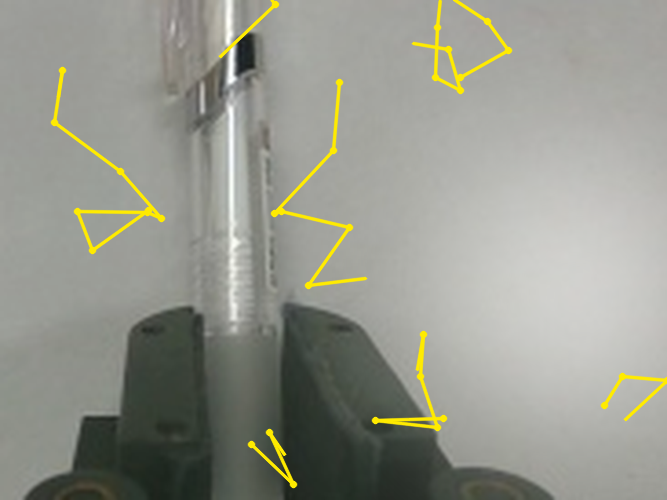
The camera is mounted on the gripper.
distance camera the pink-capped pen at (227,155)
101 mm
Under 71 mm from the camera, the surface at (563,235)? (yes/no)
No
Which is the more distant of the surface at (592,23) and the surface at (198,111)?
The surface at (592,23)
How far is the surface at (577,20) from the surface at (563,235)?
36 mm
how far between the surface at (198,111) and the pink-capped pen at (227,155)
13 mm
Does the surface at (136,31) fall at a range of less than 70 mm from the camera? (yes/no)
No
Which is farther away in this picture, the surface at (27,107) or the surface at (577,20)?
The surface at (577,20)
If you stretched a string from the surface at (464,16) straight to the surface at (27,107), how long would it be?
71 mm
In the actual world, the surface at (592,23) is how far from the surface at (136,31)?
73 mm
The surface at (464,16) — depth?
136 mm
